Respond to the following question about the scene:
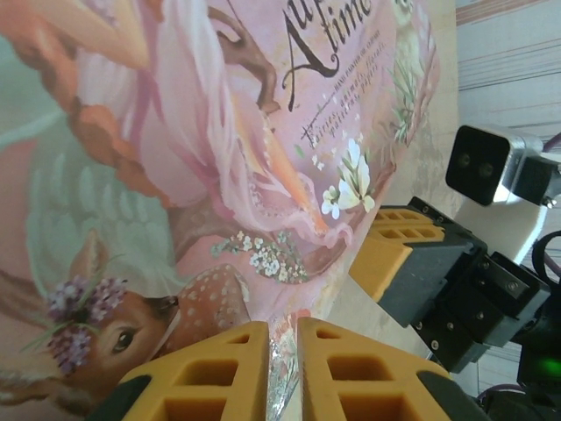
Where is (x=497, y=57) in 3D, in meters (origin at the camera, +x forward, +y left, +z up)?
(0.552, -0.360, 0.246)

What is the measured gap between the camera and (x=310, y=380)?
0.201 feet

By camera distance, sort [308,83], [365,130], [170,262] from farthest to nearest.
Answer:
[365,130] → [308,83] → [170,262]

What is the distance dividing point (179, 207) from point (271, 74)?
0.173ft

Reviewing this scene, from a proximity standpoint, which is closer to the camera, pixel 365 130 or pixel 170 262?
pixel 170 262

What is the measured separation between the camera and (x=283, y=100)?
4.41 inches

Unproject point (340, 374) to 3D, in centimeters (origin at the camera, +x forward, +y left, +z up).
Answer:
(7.2, -1.3, -3.5)

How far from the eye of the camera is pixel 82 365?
69 mm

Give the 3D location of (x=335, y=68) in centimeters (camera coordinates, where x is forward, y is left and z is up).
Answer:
(13.3, -2.3, 5.4)

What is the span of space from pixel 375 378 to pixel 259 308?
4.3 cm

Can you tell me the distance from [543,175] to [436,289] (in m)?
0.083

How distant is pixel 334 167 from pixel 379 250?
0.220ft

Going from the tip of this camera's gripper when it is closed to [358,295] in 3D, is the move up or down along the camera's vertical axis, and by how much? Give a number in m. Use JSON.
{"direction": "down", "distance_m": 0.048}

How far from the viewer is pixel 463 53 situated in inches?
22.85

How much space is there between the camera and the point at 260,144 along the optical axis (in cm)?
10.5

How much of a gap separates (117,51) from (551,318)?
0.282 metres

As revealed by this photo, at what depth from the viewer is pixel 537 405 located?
0.802 feet

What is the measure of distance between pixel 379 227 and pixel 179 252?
0.134 m

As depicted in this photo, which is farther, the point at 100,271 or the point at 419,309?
the point at 419,309

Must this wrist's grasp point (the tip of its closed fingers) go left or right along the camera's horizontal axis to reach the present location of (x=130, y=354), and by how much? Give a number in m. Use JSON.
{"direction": "left", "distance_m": 0.034}

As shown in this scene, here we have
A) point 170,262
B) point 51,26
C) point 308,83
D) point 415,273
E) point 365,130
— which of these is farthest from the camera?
point 415,273

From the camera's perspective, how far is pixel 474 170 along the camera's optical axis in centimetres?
20.2

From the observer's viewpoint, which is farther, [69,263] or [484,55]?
[484,55]

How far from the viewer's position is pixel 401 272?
0.177m

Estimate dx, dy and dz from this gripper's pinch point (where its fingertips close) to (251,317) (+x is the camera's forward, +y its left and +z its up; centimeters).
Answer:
(0.8, 0.9, 0.2)

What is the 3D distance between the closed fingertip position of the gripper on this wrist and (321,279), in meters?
0.037

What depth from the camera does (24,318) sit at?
0.061 metres
